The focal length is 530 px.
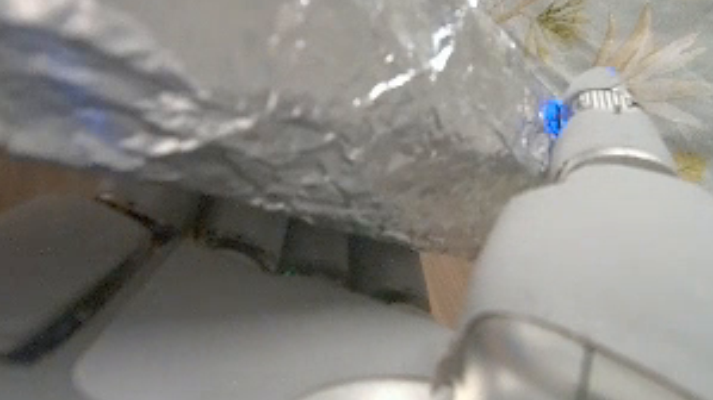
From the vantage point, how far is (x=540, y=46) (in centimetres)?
54.3

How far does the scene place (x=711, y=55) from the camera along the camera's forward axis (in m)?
0.44

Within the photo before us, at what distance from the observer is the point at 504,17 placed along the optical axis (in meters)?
0.58

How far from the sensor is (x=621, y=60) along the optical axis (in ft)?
1.59
